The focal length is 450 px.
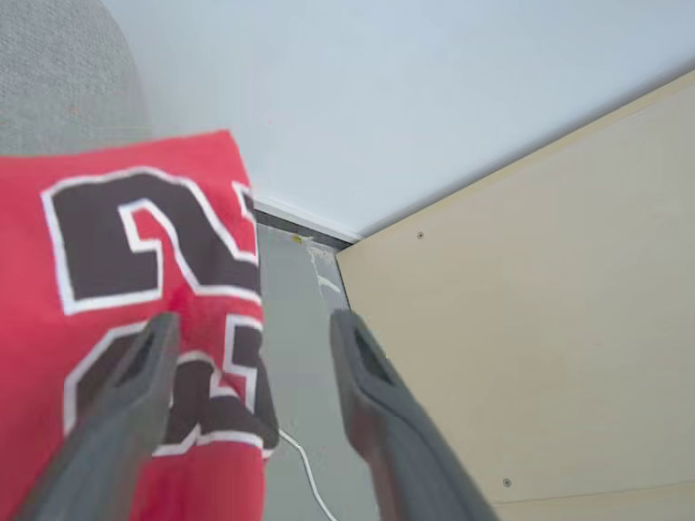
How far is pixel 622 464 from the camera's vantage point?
73.6 centimetres

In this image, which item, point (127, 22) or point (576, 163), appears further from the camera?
point (576, 163)

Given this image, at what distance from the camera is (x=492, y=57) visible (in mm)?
660

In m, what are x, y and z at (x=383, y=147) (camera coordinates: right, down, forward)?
(0.054, -0.179, 0.762)

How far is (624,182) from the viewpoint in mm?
831

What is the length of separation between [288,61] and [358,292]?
0.62m

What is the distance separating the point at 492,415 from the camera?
875 millimetres

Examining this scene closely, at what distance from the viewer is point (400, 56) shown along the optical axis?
612 mm

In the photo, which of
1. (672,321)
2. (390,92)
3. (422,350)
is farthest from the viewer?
(422,350)

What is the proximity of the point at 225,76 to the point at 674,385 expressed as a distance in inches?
29.74

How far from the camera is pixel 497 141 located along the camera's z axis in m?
0.84

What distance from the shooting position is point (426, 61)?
2.072 ft

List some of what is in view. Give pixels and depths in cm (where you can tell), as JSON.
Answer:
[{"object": "wood panel", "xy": [597, 313], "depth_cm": 81.7}, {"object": "white cable", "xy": [331, 517]}]

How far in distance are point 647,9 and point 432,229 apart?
462 millimetres

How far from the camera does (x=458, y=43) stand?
0.62 metres

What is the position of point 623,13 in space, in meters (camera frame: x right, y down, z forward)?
(0.347, -0.313, 0.660)

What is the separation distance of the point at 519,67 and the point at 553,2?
0.302 feet

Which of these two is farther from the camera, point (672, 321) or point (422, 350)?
point (422, 350)
